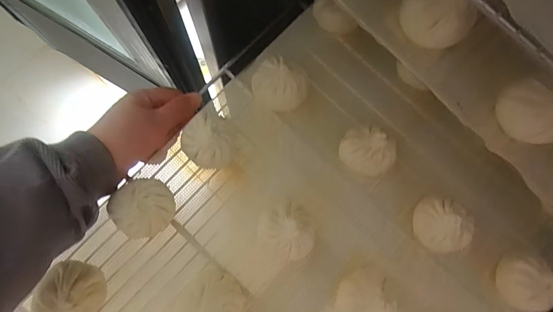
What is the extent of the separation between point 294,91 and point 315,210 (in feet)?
0.388

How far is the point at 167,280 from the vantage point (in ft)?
1.065

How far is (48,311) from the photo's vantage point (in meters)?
0.276

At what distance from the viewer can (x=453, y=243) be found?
308 mm

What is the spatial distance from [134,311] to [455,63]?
355mm

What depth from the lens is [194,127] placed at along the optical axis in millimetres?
310

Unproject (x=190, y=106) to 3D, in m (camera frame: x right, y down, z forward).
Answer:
(-0.086, -0.049, 0.342)

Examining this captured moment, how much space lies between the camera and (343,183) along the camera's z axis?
0.346 metres

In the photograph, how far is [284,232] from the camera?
0.300 metres

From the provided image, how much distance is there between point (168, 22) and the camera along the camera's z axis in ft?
0.975

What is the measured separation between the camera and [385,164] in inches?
12.78

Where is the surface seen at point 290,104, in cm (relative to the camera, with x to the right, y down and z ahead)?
(1.4, -5.0, 33.2)

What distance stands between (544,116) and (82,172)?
331 millimetres

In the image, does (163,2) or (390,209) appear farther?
(390,209)

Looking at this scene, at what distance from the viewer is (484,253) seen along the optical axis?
347 mm

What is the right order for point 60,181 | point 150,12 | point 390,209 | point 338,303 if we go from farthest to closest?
point 390,209 → point 338,303 → point 150,12 → point 60,181

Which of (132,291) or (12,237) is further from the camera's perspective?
(132,291)

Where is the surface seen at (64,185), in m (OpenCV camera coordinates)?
(-0.152, 0.021, 0.246)

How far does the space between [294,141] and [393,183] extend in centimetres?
10.9

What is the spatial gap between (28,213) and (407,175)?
32.3cm

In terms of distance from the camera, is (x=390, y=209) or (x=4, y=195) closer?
(x=4, y=195)

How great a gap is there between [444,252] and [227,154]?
8.58 inches

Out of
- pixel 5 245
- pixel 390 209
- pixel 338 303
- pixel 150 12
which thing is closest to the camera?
pixel 5 245
